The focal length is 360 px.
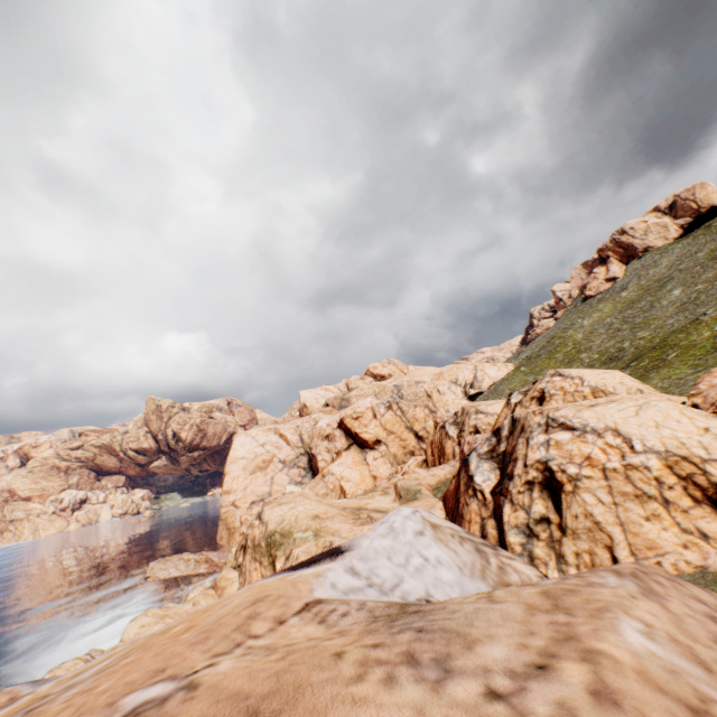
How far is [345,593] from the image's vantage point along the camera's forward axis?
4.88 m

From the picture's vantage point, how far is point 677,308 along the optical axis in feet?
187

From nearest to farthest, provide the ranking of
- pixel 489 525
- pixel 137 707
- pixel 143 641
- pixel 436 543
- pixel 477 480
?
1. pixel 137 707
2. pixel 143 641
3. pixel 436 543
4. pixel 489 525
5. pixel 477 480

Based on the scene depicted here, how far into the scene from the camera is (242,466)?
240 ft

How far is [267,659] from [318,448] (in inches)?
2721

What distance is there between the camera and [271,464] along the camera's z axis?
74.4 m

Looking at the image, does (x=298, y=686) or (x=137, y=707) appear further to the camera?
(x=137, y=707)

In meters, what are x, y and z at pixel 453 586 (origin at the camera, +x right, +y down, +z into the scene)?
(1.48, 3.56, 5.59)

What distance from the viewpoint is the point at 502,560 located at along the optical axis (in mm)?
6730

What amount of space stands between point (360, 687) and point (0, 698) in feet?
22.8

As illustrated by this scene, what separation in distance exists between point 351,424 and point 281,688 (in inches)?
2649

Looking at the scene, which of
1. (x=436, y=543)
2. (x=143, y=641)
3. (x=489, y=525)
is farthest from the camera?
(x=489, y=525)

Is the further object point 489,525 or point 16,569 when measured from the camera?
point 16,569

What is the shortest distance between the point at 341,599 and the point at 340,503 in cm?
3352

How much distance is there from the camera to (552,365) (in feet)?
227

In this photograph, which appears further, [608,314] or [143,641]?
[608,314]

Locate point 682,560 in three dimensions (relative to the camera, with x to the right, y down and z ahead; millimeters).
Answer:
(9959, 6209, 11008)

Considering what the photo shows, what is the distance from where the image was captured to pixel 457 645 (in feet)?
8.21

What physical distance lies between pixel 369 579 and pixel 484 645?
10.4 ft

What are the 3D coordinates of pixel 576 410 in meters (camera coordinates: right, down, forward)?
(9.85, 2.35, 16.20)

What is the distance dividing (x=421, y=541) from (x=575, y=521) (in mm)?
10561

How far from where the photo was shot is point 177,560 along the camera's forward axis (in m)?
50.1

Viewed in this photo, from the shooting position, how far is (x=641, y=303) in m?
70.1
